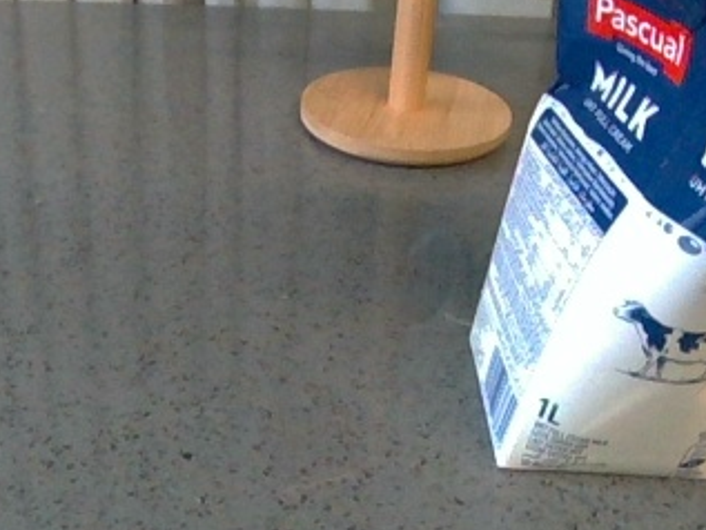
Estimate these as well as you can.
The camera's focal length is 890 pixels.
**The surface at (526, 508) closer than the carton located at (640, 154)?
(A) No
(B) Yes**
A

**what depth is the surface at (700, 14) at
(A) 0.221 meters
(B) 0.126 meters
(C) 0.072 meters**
A

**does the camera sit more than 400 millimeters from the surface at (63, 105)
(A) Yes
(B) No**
A

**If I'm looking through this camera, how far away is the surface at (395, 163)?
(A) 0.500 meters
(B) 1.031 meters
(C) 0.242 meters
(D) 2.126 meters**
A

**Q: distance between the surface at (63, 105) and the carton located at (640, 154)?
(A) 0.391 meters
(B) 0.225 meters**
A

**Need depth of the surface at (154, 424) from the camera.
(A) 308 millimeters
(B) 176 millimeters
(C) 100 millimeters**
A

